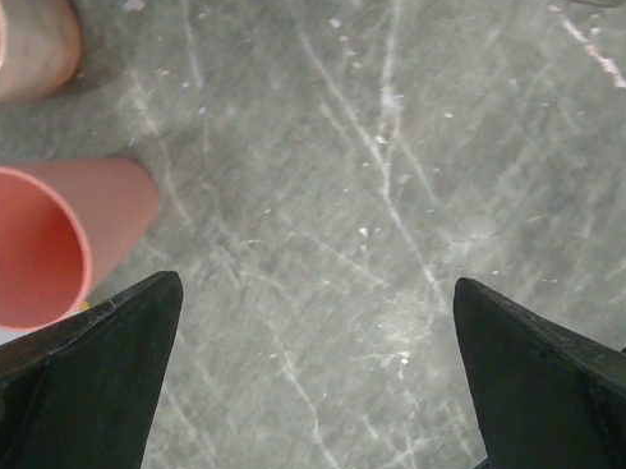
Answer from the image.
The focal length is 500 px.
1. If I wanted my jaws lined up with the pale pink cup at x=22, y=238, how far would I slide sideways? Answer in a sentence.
I need to move sideways to line up with the pale pink cup at x=22, y=238, and the move is 18.8 centimetres to the left.
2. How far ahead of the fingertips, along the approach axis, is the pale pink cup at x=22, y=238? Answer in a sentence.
Moving straight along its axis, the tool tip reaches the level of the pale pink cup at x=22, y=238 after 10.7 centimetres.
